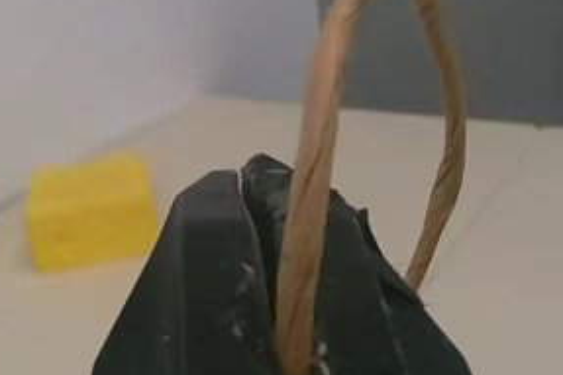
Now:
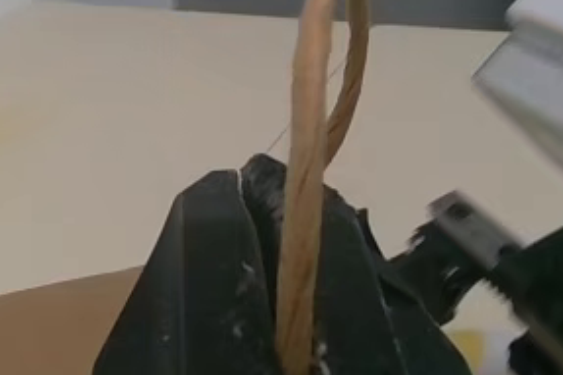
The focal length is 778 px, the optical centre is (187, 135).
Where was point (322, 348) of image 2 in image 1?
on the gripper
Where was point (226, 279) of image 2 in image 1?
on the gripper
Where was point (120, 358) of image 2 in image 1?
on the gripper
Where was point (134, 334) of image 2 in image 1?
on the gripper
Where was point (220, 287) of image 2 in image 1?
on the gripper
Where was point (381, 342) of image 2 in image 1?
on the gripper
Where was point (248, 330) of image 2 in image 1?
on the gripper
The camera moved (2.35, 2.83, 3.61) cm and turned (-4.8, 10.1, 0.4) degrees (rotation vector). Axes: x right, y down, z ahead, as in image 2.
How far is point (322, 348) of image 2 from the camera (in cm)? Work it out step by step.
Match in image 1: it moves with the camera, so can't triangulate
Estimated depth ≈ 6.1 cm
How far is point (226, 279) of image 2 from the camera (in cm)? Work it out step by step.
Match in image 1: it moves with the camera, so can't triangulate
Estimated depth ≈ 6.7 cm
